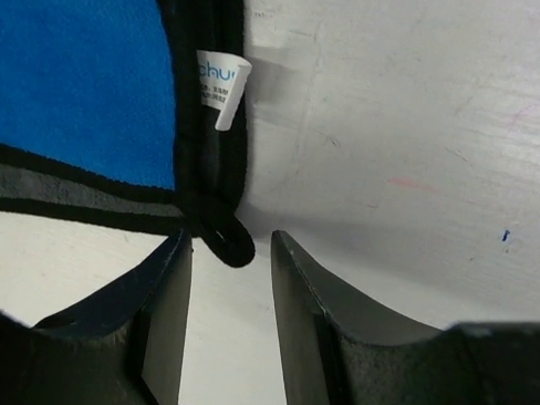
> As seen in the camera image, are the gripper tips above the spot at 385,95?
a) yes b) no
b
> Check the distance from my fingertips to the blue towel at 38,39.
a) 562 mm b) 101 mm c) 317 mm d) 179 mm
b
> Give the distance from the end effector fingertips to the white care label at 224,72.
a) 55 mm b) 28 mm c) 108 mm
a
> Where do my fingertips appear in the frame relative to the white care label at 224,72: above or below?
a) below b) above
a
